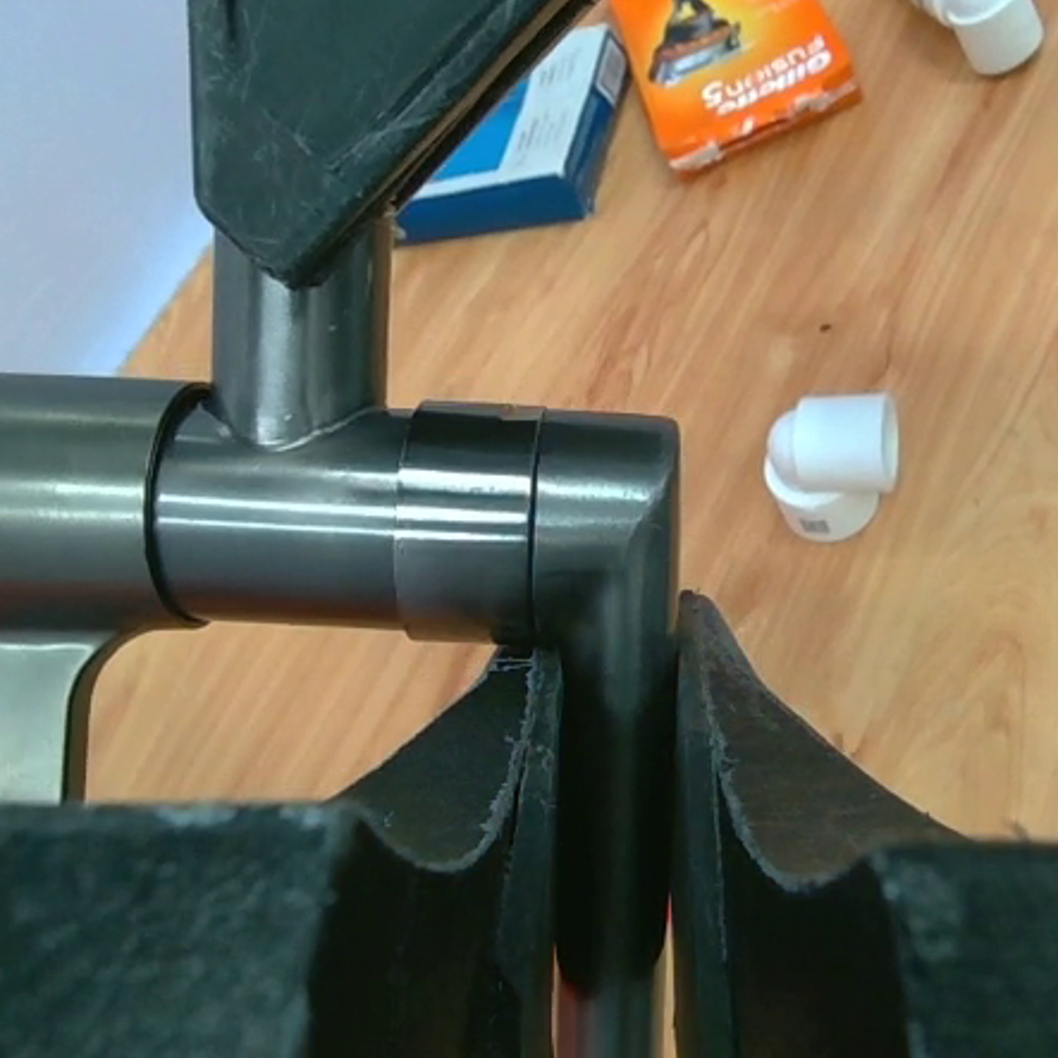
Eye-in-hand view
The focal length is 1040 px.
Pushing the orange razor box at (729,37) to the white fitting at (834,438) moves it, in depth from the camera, closer
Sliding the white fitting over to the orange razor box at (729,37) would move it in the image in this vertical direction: up.
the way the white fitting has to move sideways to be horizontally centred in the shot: left.
